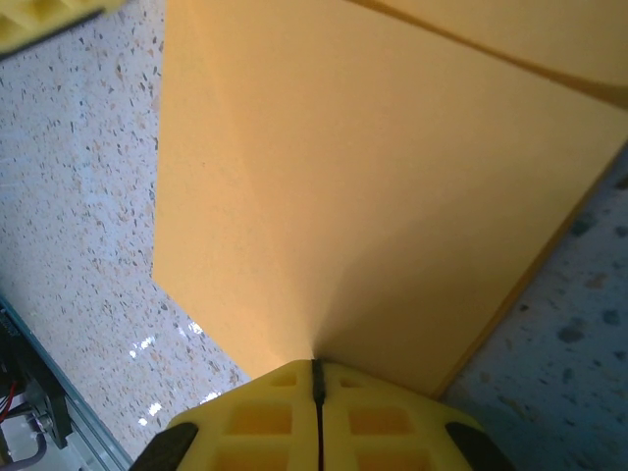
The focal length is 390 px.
Prompt: what is distance of the spot at (139, 406) to the camera
Roughly is fine.
Response: Around 0.19m.

Prompt: What's the camera depth reading for the spot at (253, 411)? Roughly is fine.
Response: Around 0.07m.

Prompt: Can you measure the spot at (204, 300) to the spot at (435, 228)? Roughly is fine.
Response: Around 0.08m.

Prompt: What distance separates the spot at (435, 228) from the camera? Roughly is fine.
Response: Around 0.06m.

